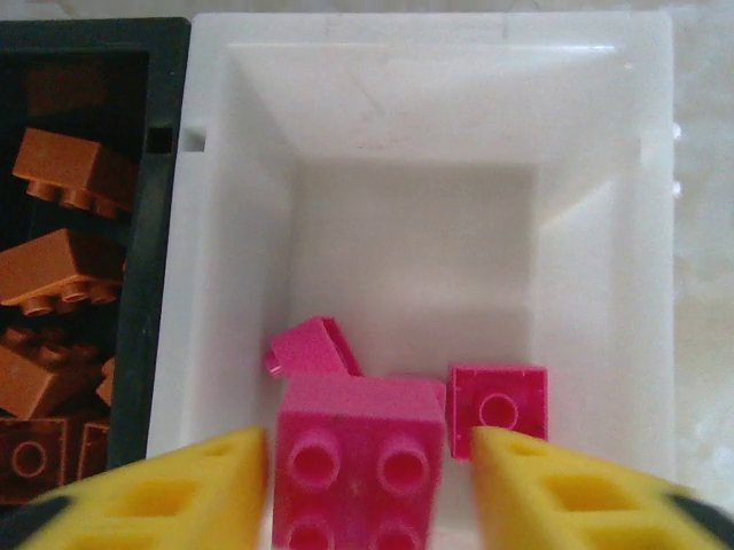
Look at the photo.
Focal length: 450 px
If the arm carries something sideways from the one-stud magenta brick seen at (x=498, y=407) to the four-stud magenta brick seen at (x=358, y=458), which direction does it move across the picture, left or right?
left
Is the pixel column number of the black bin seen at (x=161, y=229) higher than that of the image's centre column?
no
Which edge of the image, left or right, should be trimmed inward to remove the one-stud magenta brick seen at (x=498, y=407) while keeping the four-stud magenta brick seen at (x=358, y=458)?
right
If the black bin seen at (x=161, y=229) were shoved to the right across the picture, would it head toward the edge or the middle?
the middle
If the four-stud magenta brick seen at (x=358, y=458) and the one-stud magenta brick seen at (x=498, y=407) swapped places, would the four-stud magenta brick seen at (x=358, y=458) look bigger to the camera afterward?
no
